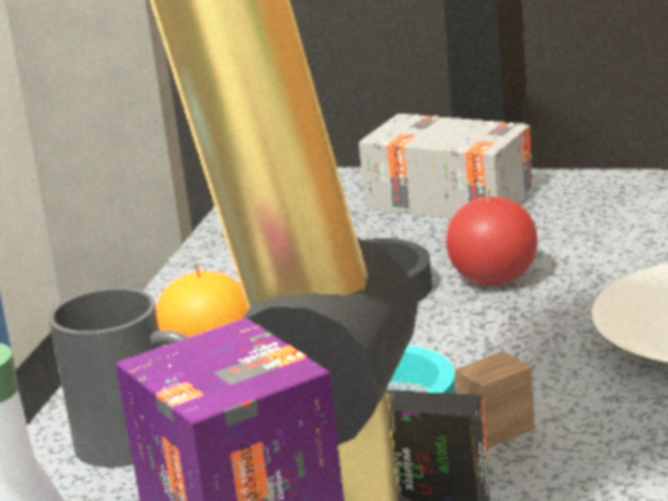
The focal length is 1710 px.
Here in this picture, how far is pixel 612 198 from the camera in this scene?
1.455 m

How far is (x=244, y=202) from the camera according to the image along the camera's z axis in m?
0.842

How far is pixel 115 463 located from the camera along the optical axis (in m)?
1.114

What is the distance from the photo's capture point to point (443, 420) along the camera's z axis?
0.968 m

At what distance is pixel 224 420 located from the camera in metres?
0.739

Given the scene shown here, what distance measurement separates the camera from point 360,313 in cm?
85.8
